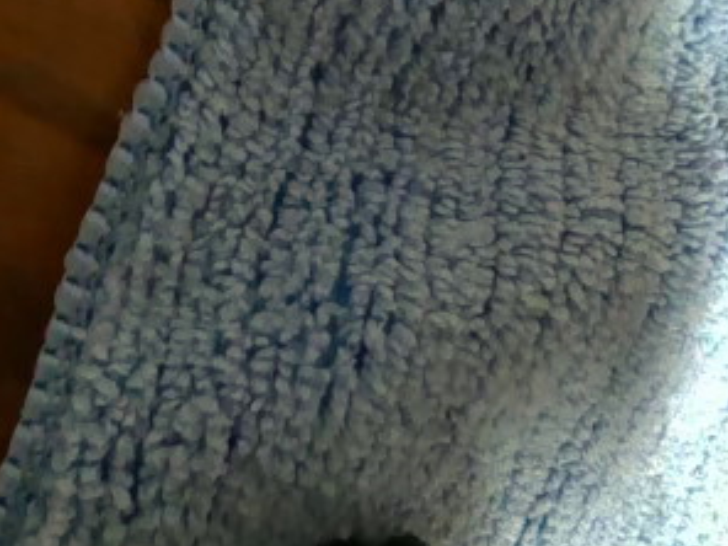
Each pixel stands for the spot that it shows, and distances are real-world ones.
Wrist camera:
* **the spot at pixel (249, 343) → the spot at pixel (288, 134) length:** 2.0 cm
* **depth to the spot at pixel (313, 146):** 7.8 cm
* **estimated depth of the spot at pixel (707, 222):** 10.6 cm
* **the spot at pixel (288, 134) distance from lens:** 7.6 cm
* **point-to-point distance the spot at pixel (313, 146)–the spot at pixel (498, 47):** 2.4 cm
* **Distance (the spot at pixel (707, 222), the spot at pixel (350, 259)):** 5.3 cm
